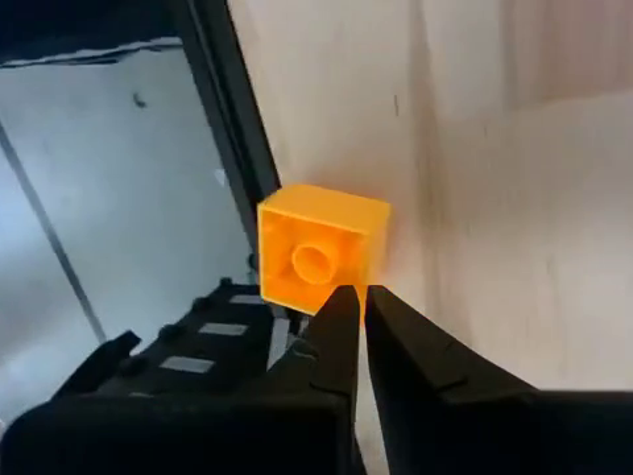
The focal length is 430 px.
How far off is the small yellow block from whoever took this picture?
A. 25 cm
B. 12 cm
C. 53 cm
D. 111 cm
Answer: B. 12 cm
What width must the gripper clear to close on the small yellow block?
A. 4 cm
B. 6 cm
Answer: A. 4 cm
